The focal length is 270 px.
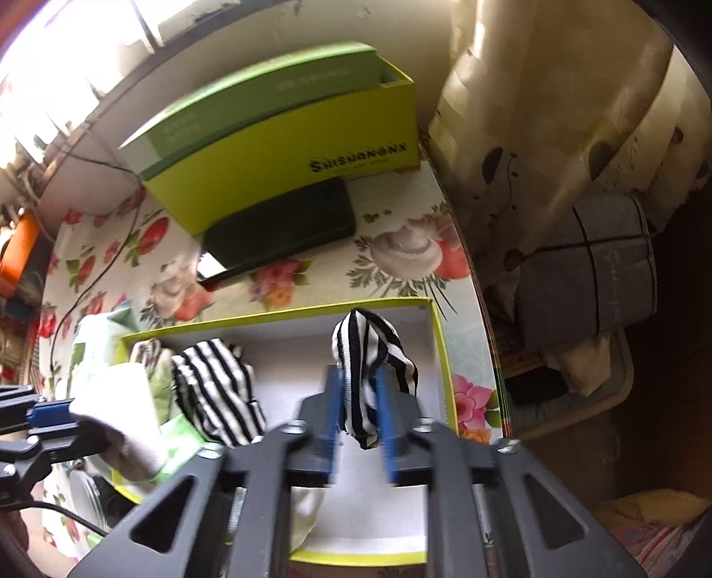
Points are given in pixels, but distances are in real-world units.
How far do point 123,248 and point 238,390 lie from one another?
0.376m

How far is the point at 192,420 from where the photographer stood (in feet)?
0.522

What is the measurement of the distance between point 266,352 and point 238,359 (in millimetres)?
28

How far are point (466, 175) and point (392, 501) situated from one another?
0.280 meters

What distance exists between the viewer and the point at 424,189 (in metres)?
0.235

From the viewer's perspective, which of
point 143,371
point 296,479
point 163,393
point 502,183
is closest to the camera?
point 296,479

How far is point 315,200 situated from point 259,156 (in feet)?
0.224

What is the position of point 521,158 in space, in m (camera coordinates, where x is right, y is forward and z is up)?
(0.167, 0.210, 0.145)

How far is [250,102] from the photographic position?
16.3 centimetres

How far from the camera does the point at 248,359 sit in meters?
0.192

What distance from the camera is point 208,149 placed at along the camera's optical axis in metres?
0.188

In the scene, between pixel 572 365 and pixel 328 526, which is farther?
pixel 572 365

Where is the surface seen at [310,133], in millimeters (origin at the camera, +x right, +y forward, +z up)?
(-39, 202, 146)

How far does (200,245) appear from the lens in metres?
0.268

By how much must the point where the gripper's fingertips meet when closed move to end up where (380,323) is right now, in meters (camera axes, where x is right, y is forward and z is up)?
(0.011, 0.002, 0.026)

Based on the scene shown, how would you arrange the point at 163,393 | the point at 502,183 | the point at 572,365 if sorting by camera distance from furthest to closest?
the point at 572,365, the point at 502,183, the point at 163,393

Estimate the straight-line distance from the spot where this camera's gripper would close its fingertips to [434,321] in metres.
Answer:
0.055

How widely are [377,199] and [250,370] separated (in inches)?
7.13

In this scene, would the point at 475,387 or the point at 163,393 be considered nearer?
the point at 475,387

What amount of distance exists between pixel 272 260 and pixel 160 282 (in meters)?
0.157

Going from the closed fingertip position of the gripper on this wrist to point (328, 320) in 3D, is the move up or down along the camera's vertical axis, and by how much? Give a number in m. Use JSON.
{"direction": "up", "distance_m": 0.025}

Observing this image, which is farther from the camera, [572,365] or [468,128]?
[572,365]

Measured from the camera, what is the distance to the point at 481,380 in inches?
6.00

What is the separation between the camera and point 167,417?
0.573 ft

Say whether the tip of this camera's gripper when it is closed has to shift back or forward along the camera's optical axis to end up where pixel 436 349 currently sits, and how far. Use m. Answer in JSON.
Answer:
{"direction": "forward", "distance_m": 0.022}

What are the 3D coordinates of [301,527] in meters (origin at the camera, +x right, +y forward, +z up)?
(-0.028, 0.107, -0.120)

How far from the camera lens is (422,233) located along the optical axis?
0.703ft
